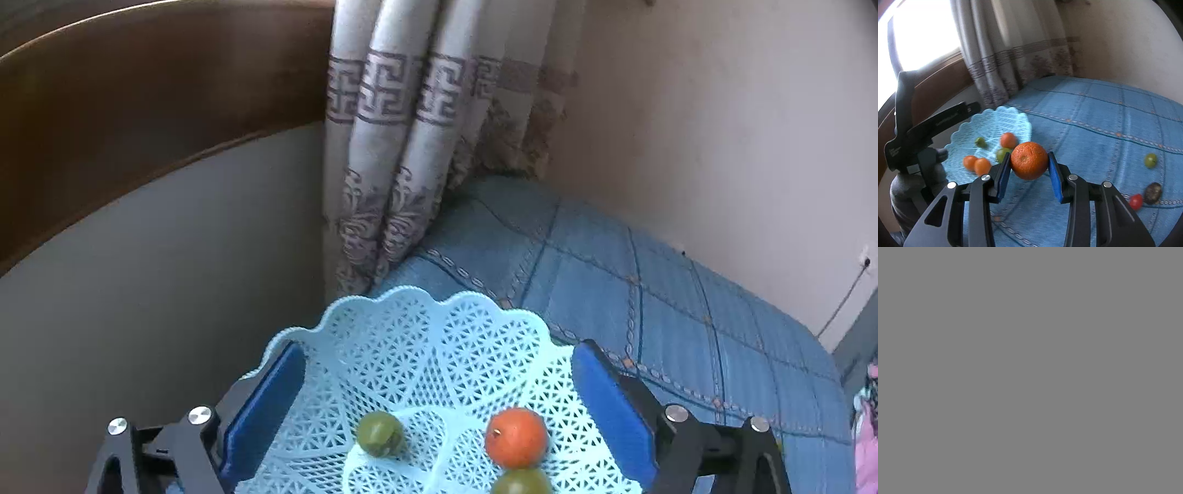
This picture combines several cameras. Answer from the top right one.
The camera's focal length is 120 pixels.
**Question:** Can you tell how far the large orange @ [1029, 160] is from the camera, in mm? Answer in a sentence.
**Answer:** The depth of the large orange @ [1029, 160] is 96 mm.

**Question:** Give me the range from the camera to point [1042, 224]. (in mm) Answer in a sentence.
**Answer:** Point [1042, 224] lies at roughly 130 mm from the camera.

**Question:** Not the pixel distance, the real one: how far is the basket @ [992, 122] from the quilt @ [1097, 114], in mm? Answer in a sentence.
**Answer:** The real-world distance between the basket @ [992, 122] and the quilt @ [1097, 114] is approximately 276 mm.

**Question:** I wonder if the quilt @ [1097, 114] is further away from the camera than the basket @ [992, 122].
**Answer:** No.

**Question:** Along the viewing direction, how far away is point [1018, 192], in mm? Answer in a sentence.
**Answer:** From the lens, point [1018, 192] is about 178 mm away.

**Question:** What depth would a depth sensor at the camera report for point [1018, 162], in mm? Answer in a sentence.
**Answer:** In camera coordinates, point [1018, 162] has a depth of 97 mm.

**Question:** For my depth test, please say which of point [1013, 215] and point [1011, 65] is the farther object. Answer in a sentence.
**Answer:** Between point [1011, 65] and point [1013, 215], the one that lies farther from the camera is point [1011, 65].

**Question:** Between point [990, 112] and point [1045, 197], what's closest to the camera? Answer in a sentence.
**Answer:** Between point [1045, 197] and point [990, 112], the nearer to the camera turns out to be point [1045, 197].

